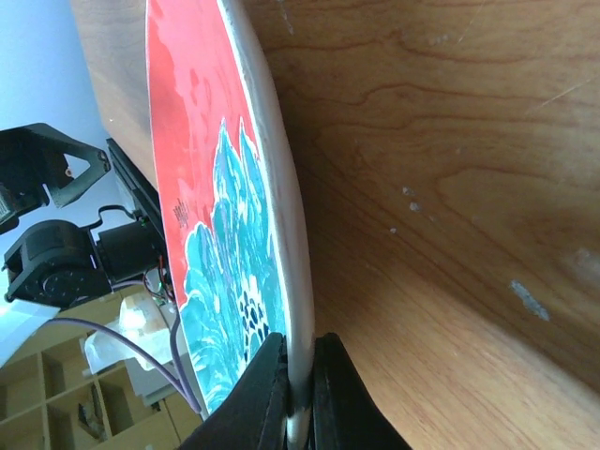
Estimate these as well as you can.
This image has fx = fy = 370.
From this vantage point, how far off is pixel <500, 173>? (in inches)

3.1 inches

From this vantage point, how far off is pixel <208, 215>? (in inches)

7.8 inches

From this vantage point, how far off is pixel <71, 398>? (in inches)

174.0 inches

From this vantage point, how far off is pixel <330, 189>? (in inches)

5.2 inches

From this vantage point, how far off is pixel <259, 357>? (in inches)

3.0 inches

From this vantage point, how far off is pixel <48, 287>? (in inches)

14.6 inches

